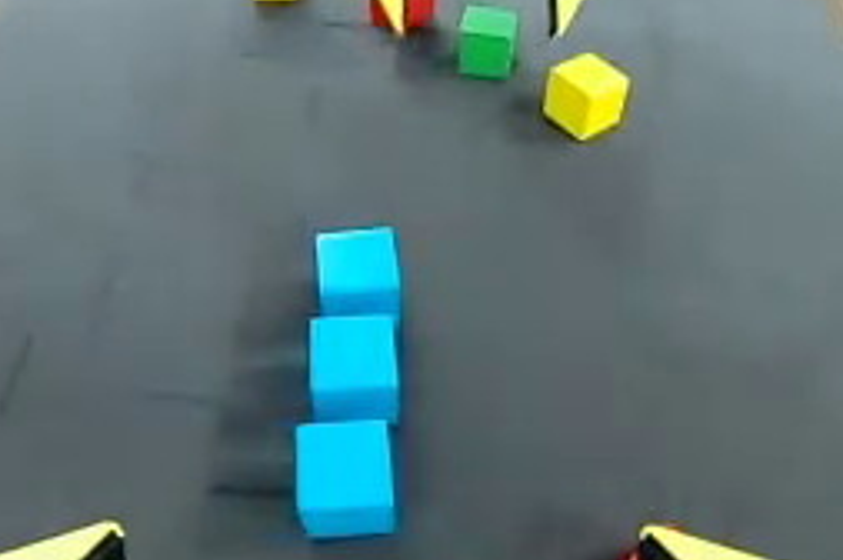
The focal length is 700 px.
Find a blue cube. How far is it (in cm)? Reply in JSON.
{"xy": [341, 458], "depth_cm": 21.9}
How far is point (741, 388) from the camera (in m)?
0.261
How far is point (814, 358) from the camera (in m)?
0.268
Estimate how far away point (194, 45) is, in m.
0.422
